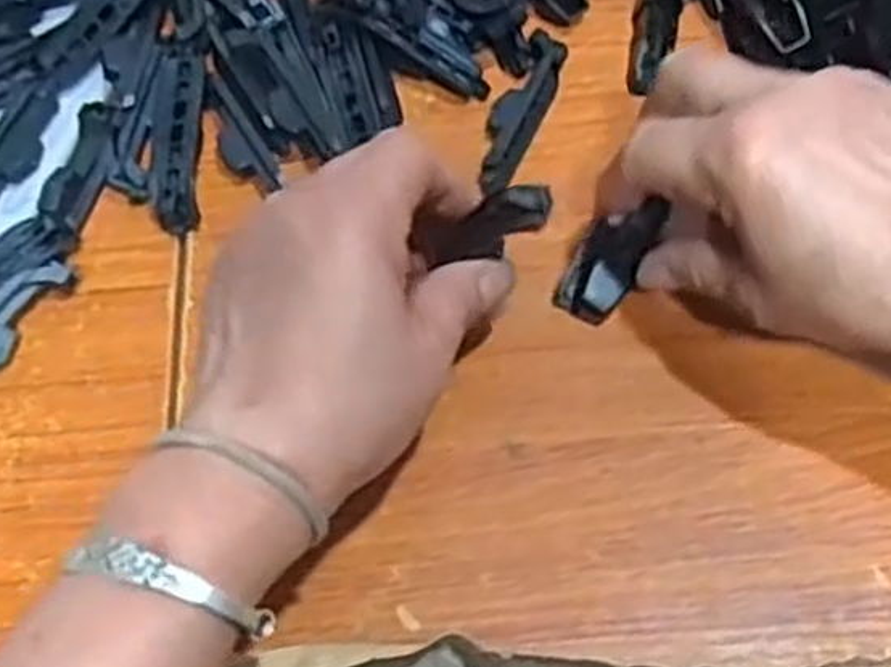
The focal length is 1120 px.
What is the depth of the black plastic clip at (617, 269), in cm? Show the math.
Edges: (650, 196), (583, 322)
True size ≈ 5.3 cm
Apparent size = √((650 − 583)² + (322 − 196)²) = 143 px
Distance = focal length × true size / apparent size = 1120 × 5.3 / 143 = 41.5 cm
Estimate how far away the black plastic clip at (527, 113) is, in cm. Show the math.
Edges: (558, 40), (482, 193)
True size ≈ 6.9 cm
Apparent size = √((558 − 482)² + (193 − 40)²) = 171 px
Distance = focal length × true size / apparent size = 1120 × 6.9 / 171 = 45.2 cm
